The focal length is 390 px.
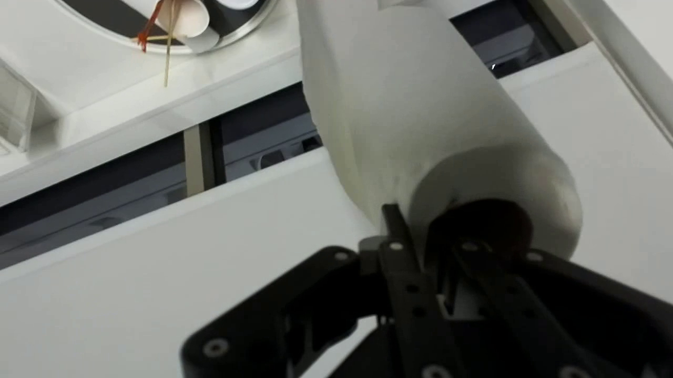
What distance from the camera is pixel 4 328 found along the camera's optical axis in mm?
881

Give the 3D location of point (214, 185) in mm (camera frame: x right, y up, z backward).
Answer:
(-311, 14, -966)

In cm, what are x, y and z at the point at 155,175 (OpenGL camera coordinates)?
(-52.3, 4.5, -110.1)

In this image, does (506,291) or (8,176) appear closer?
(506,291)

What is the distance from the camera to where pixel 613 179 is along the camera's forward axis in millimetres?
628

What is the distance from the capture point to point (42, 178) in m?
1.007

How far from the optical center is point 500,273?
0.107 metres

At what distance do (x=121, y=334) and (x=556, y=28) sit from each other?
43.45 inches

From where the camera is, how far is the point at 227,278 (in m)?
0.763

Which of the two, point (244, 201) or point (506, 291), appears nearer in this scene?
point (506, 291)

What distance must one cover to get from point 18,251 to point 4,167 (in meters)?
0.352

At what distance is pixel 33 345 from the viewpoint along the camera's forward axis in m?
0.844

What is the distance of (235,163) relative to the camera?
3.465 feet

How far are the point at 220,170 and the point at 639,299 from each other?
0.998 m

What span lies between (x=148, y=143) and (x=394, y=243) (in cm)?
100.5

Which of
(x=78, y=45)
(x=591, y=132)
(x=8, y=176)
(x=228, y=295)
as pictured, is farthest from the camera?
(x=8, y=176)

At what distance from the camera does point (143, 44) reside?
0.585 meters
